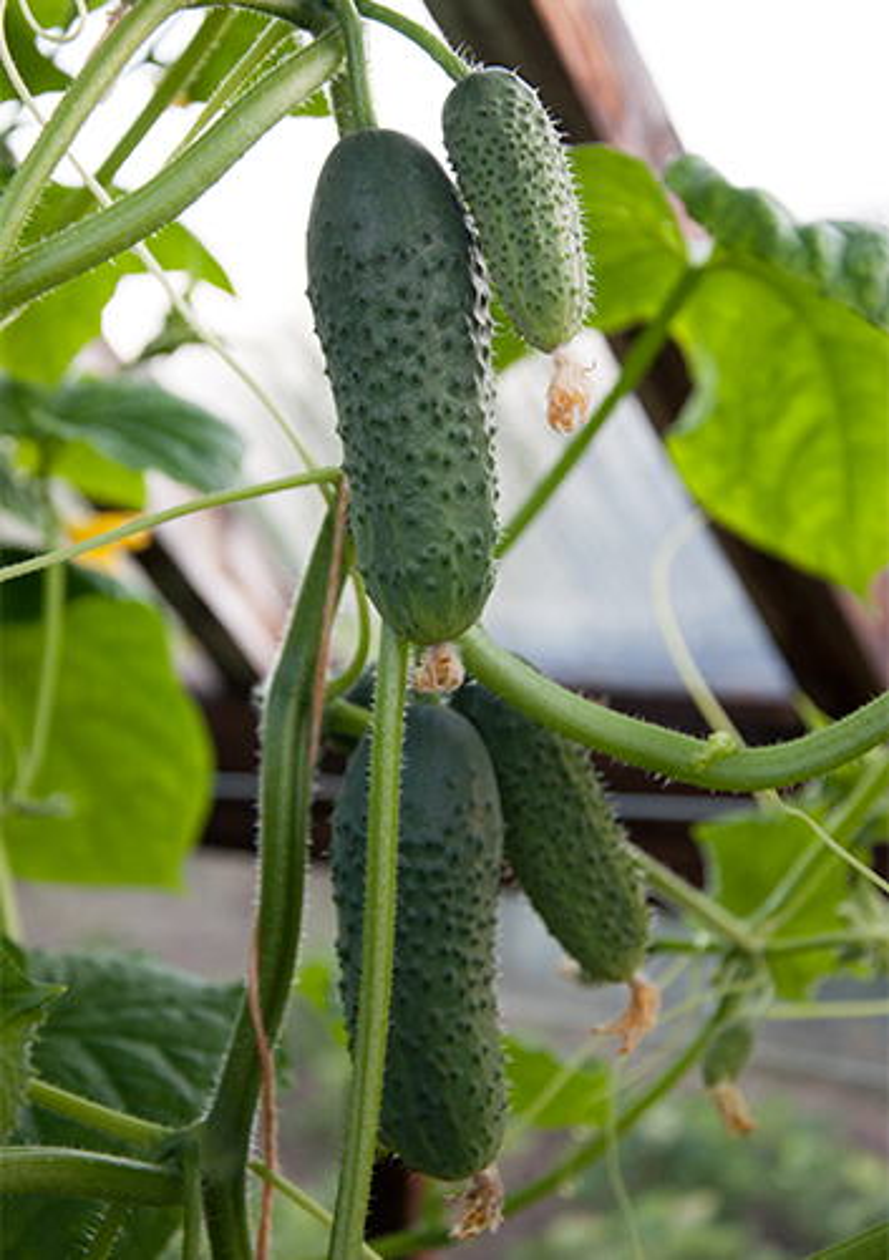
From where the picture was taken, the large dark green cucumber seen at (409, 376) is about 14.0 inches away.
From the lens, the green stem seen at (605, 406) is about 19.9 inches away.
From the green stem seen at (605, 406) to the cucumber leaf seen at (625, 235) it is 3.5 inches.
End to end, the large dark green cucumber seen at (409, 376) spans about 3.7 inches.
The distance between the camera and the cucumber leaf seen at (625, 235) comes out to 22.5 inches.
